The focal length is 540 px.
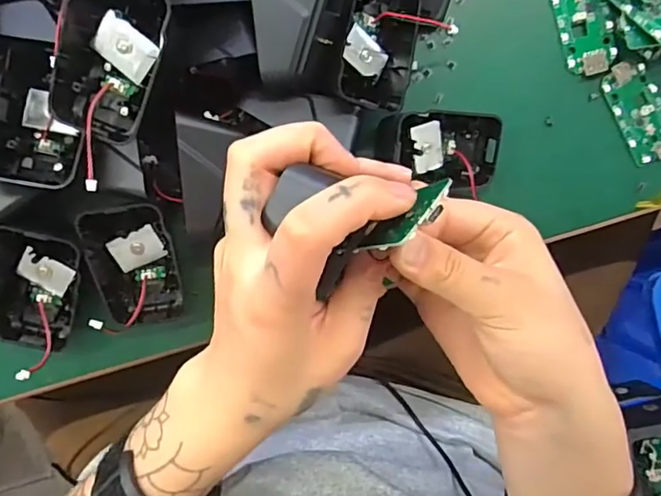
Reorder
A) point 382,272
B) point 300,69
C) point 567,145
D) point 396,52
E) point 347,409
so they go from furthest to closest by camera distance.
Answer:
point 347,409, point 567,145, point 396,52, point 300,69, point 382,272

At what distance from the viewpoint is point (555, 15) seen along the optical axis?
12.46 inches

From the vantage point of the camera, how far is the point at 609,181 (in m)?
0.33

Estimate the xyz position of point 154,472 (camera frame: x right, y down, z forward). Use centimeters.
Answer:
(-8.4, 10.6, 26.1)

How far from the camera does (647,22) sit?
0.30 meters

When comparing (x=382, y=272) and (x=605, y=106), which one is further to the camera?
(x=605, y=106)

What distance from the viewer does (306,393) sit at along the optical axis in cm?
23.2

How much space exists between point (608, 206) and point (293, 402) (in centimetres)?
23.2

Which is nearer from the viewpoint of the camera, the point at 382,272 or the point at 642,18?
the point at 382,272

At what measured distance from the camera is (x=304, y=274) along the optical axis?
185 millimetres

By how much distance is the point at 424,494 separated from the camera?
0.35 metres

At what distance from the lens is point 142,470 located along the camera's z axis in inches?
10.40

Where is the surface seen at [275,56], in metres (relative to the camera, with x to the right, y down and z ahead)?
(-0.026, -0.090, 0.258)

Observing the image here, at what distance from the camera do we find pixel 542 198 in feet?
1.07

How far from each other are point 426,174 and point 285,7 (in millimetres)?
117

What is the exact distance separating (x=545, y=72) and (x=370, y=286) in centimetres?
18.8

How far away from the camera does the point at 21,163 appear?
0.919 ft

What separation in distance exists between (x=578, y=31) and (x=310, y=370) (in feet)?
0.84

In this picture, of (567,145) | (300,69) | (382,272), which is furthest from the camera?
(567,145)

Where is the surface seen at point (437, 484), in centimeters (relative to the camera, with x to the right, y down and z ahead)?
(7.1, 15.8, 35.9)

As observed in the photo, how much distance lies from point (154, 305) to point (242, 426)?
106mm

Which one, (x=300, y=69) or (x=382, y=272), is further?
(x=300, y=69)
